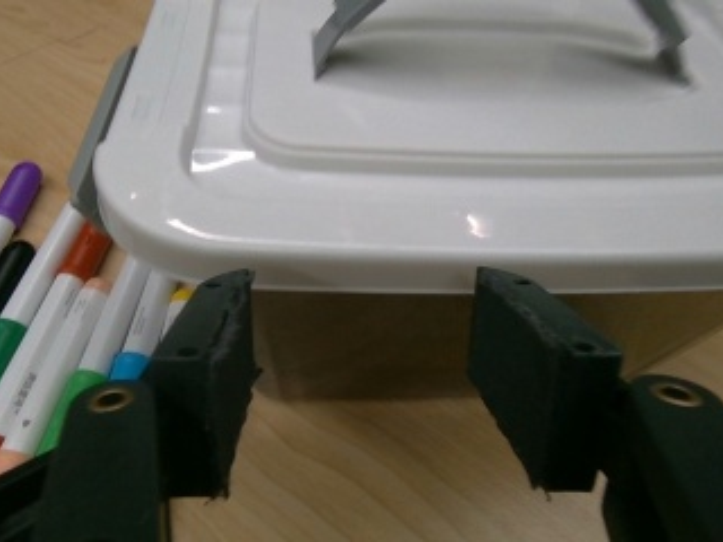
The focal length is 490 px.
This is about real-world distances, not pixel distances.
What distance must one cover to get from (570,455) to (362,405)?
0.490ft

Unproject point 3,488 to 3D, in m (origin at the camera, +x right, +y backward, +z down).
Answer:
(-0.046, -0.059, 0.028)

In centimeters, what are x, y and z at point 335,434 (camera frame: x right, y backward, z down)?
(-1.2, -21.1, 7.1)

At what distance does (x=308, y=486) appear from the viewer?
0.198 m

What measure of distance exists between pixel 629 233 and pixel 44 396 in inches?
8.62

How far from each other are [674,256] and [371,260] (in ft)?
0.242

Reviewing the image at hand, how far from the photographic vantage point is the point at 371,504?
197 mm

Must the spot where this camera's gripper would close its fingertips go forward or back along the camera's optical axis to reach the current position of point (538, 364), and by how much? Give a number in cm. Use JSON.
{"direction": "back", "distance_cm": 3.4}

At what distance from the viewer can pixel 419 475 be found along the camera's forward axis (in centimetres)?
20.6

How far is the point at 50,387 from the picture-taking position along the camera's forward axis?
197mm

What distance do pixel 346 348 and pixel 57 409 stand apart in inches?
4.98

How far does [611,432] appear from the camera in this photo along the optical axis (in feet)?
0.244

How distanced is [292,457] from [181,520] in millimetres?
49

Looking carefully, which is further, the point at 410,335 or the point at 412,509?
the point at 412,509

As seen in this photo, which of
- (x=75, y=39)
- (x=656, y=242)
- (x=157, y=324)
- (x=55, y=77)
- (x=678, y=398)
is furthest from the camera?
(x=75, y=39)

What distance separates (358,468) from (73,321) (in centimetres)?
14.3

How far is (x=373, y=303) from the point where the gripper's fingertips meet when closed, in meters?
0.034

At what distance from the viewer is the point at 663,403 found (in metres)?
0.069

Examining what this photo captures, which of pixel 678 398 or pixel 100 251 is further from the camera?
pixel 100 251

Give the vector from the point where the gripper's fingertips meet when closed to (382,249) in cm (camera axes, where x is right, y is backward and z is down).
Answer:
(0.5, -0.4, -1.2)

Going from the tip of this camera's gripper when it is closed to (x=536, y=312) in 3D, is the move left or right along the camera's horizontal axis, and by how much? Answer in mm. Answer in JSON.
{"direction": "right", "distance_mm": 29}

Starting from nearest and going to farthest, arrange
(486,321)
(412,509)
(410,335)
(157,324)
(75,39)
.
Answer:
(486,321)
(410,335)
(412,509)
(157,324)
(75,39)

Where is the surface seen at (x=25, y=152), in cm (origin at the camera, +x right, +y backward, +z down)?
(-21.2, -29.2, -7.5)

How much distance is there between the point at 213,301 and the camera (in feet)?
0.284

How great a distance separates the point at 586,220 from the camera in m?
0.135

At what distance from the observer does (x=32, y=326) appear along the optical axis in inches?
8.21

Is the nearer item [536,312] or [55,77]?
[536,312]
